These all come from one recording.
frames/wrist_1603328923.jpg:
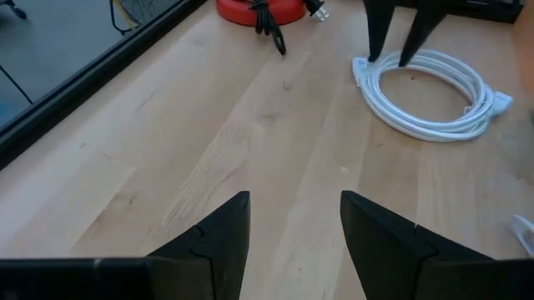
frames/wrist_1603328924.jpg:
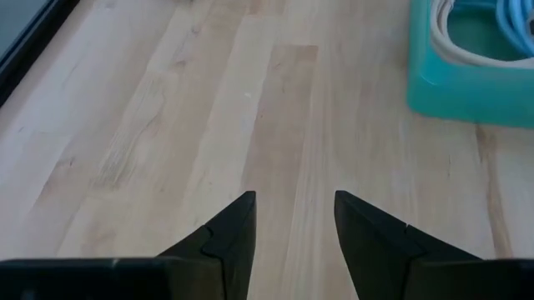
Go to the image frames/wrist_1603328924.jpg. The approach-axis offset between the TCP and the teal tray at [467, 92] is 10.7 centimeters.
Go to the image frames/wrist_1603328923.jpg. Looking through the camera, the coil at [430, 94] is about 30.5 centimeters away.
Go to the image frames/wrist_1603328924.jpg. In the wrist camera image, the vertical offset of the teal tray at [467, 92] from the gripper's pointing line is 3.0 centimeters up.
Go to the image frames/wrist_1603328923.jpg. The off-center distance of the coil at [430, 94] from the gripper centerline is 17.2 centimeters right.
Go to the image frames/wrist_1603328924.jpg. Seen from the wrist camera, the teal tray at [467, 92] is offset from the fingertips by 13.7 centimeters right.
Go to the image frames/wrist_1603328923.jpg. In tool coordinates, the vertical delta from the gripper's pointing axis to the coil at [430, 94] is 1.4 centimeters up.
